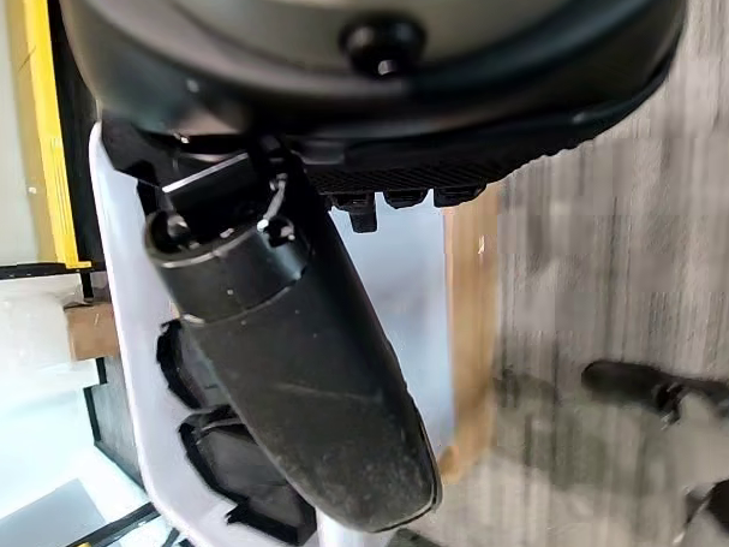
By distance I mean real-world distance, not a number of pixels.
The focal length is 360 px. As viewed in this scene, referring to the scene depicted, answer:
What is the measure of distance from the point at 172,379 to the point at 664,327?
72.9 cm

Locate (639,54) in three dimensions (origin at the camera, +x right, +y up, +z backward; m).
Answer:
(0.035, 0.028, -0.046)

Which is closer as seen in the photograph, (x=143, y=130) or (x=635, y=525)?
(x=143, y=130)

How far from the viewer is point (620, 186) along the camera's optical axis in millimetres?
539

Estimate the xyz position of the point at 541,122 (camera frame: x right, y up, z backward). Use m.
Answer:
(0.026, 0.022, -0.054)

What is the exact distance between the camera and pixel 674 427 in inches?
20.60

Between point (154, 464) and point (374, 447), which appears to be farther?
point (154, 464)

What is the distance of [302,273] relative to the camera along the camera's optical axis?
0.060 metres

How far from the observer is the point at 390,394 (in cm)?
6.9

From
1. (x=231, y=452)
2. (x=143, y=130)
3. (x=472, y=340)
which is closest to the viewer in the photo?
(x=143, y=130)

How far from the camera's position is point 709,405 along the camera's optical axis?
497 millimetres

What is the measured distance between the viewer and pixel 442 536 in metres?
0.793

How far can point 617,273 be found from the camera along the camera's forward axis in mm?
553

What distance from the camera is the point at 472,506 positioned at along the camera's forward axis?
29.02 inches

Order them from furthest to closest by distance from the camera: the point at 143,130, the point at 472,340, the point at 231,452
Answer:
1. the point at 472,340
2. the point at 231,452
3. the point at 143,130

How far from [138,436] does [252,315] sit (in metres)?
0.627

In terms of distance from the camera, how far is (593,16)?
4.1cm

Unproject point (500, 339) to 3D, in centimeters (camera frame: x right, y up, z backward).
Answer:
(24.9, -12.3, -66.4)

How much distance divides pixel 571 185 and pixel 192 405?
663 mm

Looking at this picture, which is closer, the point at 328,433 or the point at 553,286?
the point at 328,433

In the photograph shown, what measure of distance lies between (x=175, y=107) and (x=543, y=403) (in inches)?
28.36

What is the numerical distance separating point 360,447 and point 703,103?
2.112 ft

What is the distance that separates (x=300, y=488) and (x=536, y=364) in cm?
64.7
